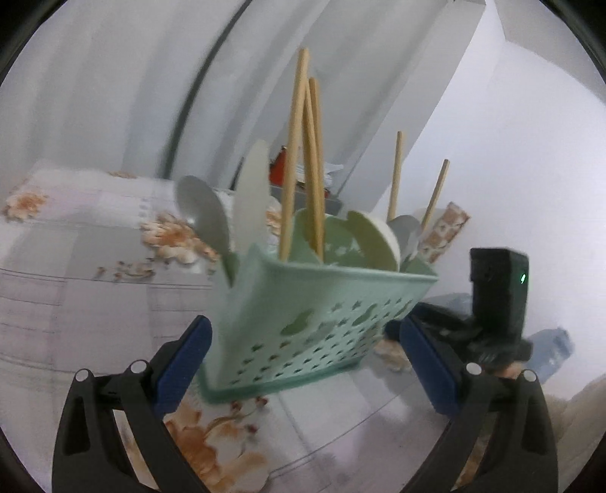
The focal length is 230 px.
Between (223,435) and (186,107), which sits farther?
(186,107)

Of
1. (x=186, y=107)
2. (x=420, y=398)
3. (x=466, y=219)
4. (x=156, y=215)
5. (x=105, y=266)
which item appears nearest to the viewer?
(x=105, y=266)

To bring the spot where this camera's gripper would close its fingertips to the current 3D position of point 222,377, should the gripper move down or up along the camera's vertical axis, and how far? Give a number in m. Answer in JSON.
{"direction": "down", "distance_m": 0.040}

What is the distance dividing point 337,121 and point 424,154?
0.55 m

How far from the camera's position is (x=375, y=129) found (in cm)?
125.0

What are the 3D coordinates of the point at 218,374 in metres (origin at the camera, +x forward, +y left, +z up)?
(0.124, 0.052, -0.073)

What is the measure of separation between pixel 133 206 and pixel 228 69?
62.4 cm

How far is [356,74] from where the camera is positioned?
957 mm

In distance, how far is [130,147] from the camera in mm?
574

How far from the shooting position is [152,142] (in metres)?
0.62

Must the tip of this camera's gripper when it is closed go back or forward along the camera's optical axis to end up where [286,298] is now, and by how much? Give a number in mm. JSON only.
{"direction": "back", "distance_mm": 38}

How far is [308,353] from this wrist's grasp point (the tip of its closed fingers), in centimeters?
3.4

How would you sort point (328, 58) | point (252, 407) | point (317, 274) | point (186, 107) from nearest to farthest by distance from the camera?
1. point (317, 274)
2. point (252, 407)
3. point (186, 107)
4. point (328, 58)

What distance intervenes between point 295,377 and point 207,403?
76 millimetres

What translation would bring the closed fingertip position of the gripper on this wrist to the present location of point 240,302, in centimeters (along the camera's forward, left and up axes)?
(-3.4, 2.7, 1.5)

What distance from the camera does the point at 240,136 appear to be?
2.611ft

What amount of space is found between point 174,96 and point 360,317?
856mm

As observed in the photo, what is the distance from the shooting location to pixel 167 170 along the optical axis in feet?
2.39

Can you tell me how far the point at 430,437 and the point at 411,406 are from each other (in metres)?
0.05

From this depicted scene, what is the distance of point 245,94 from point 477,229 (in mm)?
1522

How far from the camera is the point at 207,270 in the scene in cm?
26.0

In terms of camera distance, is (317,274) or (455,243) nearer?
(317,274)

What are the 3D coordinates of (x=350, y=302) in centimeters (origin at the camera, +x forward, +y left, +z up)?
(12.0, -2.5, -2.4)

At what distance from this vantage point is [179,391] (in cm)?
7.1

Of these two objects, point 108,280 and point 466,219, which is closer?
point 108,280

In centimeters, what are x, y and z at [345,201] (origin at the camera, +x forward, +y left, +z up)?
(136.1, -25.4, 32.8)

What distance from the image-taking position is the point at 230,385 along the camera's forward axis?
137 mm
